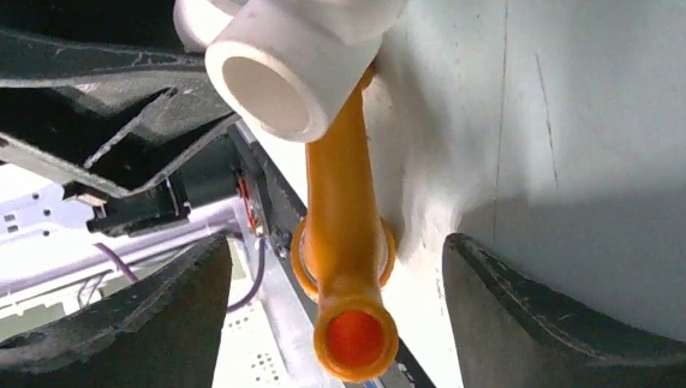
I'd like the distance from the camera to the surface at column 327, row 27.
Around 11.1 cm
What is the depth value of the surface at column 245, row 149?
Around 49.2 cm
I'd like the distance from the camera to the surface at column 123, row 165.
Around 19.4 cm
